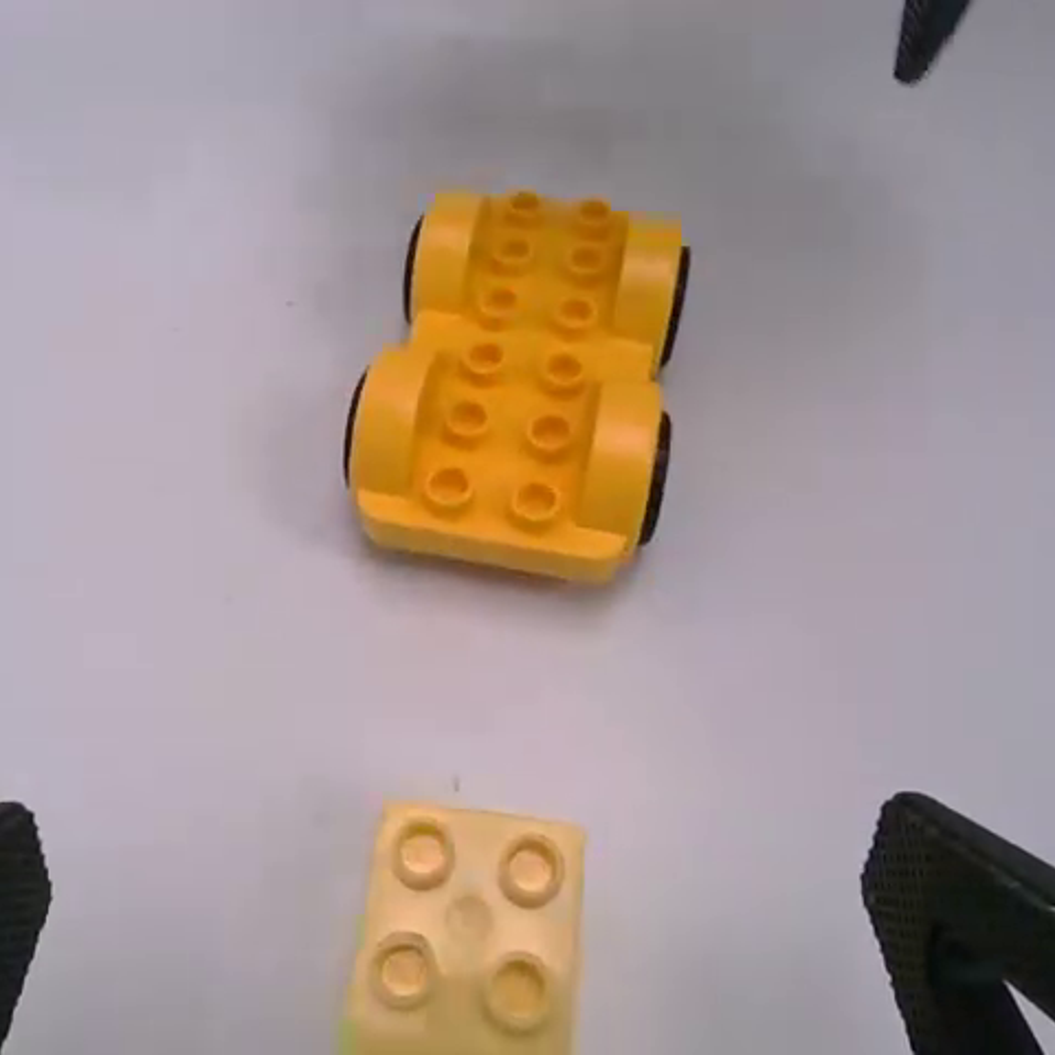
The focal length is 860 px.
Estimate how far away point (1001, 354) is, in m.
0.206
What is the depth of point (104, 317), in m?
0.214
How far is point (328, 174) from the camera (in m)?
0.241
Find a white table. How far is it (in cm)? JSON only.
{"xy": [62, 572], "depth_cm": 17.7}
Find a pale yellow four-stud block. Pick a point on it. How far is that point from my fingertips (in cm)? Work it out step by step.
Where the fingertips would meet: at (458, 847), depth ≈ 9.5 cm
Pale yellow four-stud block: at (467, 935), depth ≈ 12.2 cm
Ahead = object depth - fingertip depth = 12.2 - 9.5 = 2.7 cm
Right of the fingertips ≈ 0.1 cm
Down from the fingertips ≈ 2.3 cm
Straight-line distance = sqrt(ahead^2 + right^2 + down^2) = sqrt(2.7^2 + 0.1^2 + 2.3^2) = 3.5 cm
